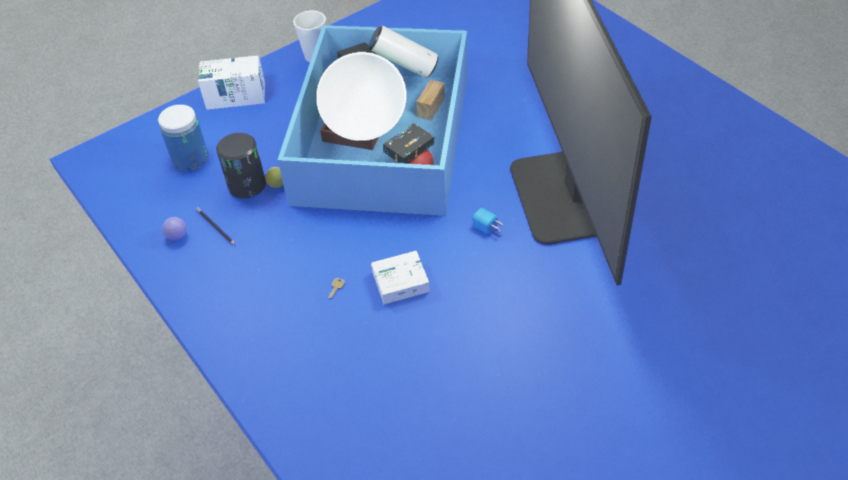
Question: Tell me how far it is between the box at (400, 277) and the cup at (309, 30).
1. 66 cm
2. 120 cm
Answer: 1.

Question: The box at (400, 277) — depth?
1. 72 cm
2. 157 cm
Answer: 2.

Question: I'd like the distance from the camera to the surface at (347, 265).
1. 163 cm
2. 233 cm
3. 114 cm
4. 79 cm
Answer: 1.

